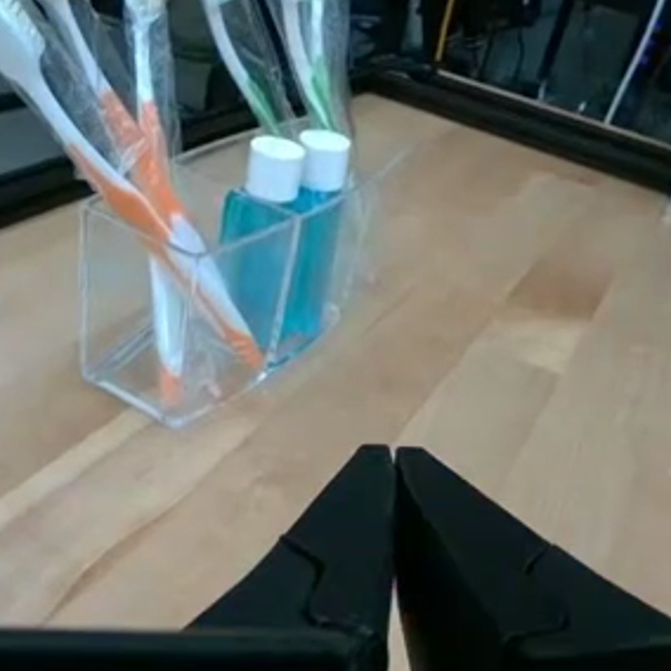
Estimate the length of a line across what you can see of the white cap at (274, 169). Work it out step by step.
Actual size: about 2.6 cm
Endpoints: (270, 201), (279, 138)
Size in pixels = sqrt((279 - 270)^2 + (201 - 138)^2) = 64 px
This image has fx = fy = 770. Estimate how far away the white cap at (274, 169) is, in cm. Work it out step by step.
Depth = focal length * actual size / size in pixels = 770 * 2.6 / 64 = 31.3 cm
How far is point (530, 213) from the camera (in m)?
0.569
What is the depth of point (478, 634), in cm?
6.5
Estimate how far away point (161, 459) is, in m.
0.288
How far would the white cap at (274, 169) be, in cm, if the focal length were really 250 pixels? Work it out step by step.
Depth = focal length * actual size / size in pixels = 250 * 2.6 / 64 = 10.2 cm
